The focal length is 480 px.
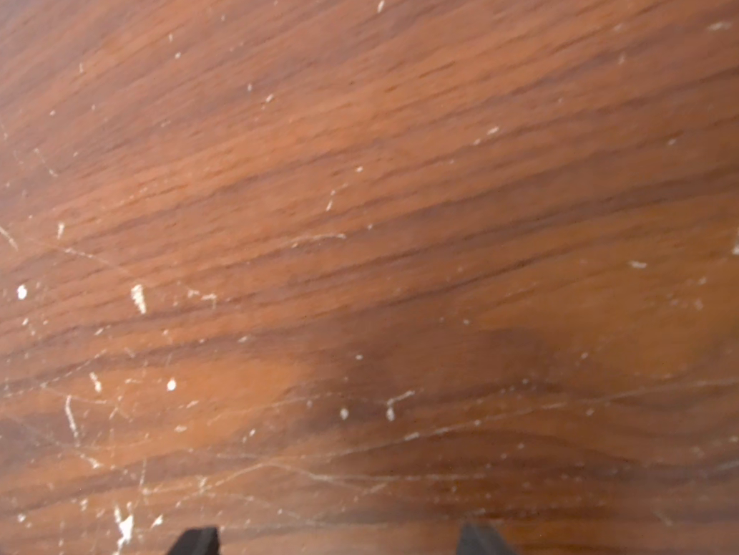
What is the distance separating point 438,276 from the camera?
12.3 cm

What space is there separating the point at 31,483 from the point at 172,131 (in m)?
0.126

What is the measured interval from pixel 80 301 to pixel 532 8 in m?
0.161

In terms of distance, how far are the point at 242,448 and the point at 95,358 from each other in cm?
6.4

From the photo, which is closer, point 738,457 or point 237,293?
point 738,457

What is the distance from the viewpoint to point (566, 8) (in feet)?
0.403

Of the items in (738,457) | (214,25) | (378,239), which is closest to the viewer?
(738,457)

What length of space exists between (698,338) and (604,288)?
0.019 metres

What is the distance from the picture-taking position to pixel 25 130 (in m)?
0.179

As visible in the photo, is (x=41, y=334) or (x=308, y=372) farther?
(x=41, y=334)

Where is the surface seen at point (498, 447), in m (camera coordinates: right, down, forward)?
(0.029, 0.036, 0.114)

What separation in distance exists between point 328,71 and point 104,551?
0.155 meters

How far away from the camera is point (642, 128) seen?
0.115 metres

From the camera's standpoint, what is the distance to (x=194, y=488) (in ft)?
0.448

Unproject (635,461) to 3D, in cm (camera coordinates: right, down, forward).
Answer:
(5.4, 3.6, 10.7)

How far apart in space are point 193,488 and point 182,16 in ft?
0.473

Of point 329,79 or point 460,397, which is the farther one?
point 329,79

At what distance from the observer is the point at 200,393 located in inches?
5.49

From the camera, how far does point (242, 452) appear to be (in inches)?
5.24

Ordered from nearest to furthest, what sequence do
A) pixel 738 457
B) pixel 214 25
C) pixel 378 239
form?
pixel 738 457, pixel 378 239, pixel 214 25

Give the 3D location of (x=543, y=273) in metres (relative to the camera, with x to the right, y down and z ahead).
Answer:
(0.039, -0.001, 0.117)

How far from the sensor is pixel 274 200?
140 mm

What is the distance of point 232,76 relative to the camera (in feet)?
0.494
